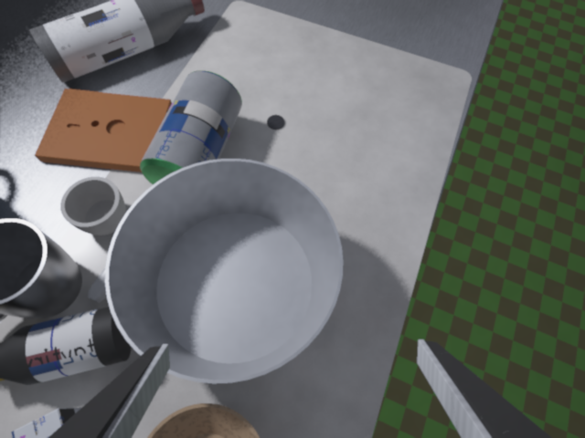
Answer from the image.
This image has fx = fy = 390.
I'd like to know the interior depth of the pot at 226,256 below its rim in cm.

About 7 cm.

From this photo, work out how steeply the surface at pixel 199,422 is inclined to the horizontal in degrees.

About 52°.

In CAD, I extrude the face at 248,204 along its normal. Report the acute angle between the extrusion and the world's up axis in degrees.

About 76°.

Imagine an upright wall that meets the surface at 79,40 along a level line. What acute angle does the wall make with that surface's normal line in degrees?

About 46°.

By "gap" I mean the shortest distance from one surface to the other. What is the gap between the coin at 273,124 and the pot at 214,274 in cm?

About 11 cm.

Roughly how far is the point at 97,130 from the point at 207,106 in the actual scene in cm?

About 14 cm.

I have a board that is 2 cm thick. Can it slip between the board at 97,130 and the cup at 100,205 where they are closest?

Yes.

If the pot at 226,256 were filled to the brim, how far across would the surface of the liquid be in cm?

About 18 cm.

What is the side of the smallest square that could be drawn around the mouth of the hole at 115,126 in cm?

About 2 cm.

